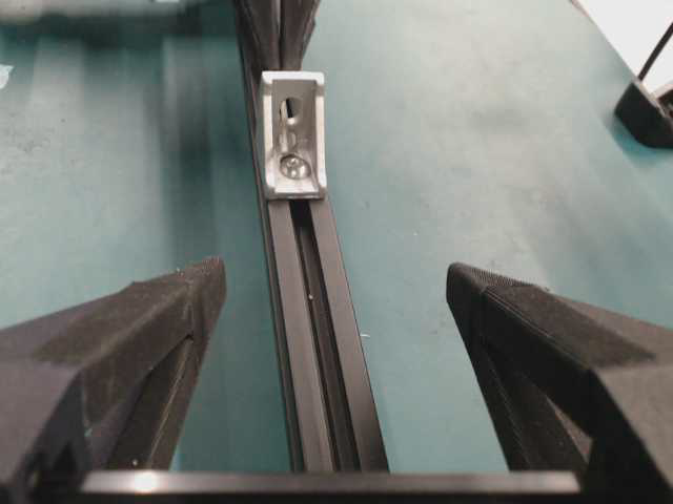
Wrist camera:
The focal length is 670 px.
Query: From the camera, how far is point [578, 24]?
Result: Approx. 0.390 m.
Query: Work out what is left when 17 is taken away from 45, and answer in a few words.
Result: 28 is left
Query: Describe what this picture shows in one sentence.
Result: A dark gripper's two fingers reach in on either side of a black slotted rail with a silver metal bracket on it, all above a worn blue-green surface.
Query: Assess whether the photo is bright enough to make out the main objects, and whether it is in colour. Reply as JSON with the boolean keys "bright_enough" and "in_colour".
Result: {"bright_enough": true, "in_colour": true}
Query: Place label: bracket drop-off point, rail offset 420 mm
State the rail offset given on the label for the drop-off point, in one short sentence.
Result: The rail offset is 420 mm.
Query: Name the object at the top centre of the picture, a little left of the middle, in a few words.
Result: A silver metal bracket
Query: Is the fitting near [296, 138] at less than 0.3 m from the camera? Return a boolean.
Result: True
Query: I want to know how far point [378, 318] is from the camera.
Result: Approx. 0.224 m.
